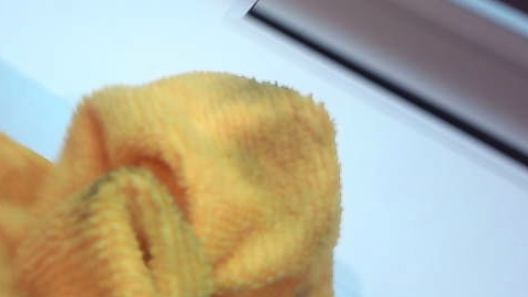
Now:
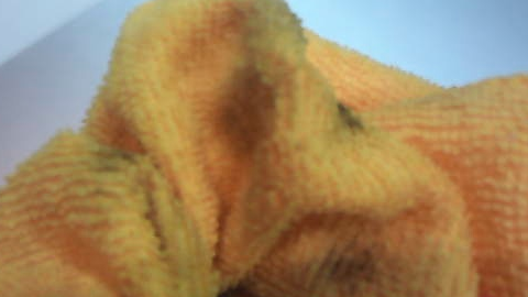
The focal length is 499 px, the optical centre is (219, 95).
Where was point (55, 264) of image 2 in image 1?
out of view
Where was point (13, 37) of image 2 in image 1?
out of view
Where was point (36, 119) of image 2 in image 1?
out of view
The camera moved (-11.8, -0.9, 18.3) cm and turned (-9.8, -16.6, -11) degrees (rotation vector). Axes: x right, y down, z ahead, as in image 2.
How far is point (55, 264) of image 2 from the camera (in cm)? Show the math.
In image 1: out of view, so can't triangulate
Estimated depth ≈ 7.4 cm
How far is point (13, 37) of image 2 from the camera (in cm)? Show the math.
In image 1: out of view, so can't triangulate
Estimated depth ≈ 16.2 cm
